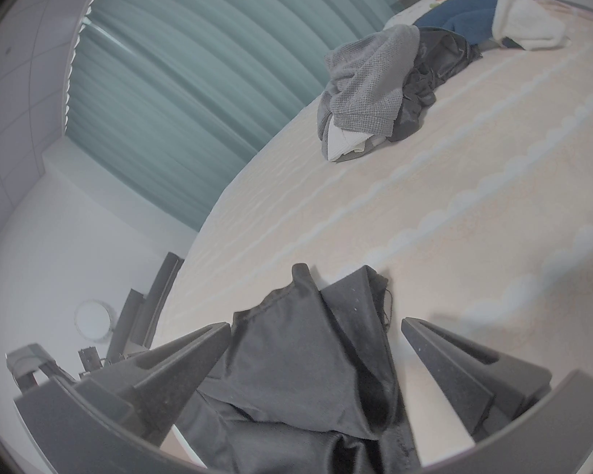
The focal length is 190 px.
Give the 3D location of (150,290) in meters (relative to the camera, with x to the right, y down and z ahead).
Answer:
(-1.772, 0.660, 1.933)

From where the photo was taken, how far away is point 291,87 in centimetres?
113.7

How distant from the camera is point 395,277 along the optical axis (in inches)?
5.20

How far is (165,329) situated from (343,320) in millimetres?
897

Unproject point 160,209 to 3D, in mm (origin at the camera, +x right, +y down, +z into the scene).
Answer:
(-1900, -360, 2294)

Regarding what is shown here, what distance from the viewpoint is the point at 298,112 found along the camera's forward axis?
1.275 m

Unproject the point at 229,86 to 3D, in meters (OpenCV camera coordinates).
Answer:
(-0.535, -1.144, 1.158)

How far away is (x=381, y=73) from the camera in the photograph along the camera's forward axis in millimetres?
167

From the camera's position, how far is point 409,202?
15.4cm

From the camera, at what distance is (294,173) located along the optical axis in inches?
16.71

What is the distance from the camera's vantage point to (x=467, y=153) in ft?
0.404

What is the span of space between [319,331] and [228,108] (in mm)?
1705

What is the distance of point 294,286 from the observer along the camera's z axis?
210mm

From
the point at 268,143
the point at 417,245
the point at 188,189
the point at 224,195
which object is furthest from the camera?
the point at 188,189

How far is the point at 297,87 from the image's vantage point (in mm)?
1130

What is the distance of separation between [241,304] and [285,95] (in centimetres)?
146.2

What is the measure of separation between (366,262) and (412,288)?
0.050m

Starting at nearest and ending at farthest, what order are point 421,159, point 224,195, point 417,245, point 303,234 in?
point 417,245 → point 421,159 → point 303,234 → point 224,195

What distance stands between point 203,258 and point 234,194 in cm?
42.5

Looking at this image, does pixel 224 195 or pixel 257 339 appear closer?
pixel 257 339

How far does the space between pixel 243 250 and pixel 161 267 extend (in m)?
2.364

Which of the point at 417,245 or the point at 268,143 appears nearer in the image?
the point at 417,245

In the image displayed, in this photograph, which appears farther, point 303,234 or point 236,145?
point 236,145
